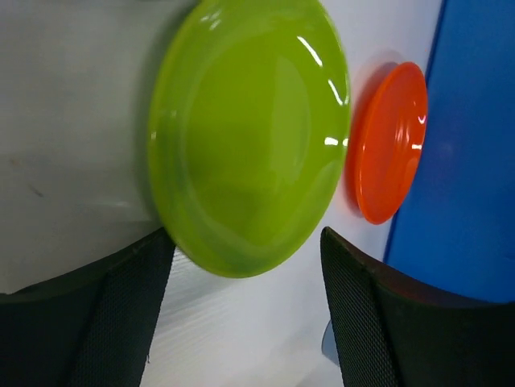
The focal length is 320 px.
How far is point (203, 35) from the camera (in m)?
0.126
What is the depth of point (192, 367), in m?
0.185
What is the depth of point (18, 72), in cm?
9.6
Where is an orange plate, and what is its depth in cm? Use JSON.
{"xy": [392, 132], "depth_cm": 30.6}
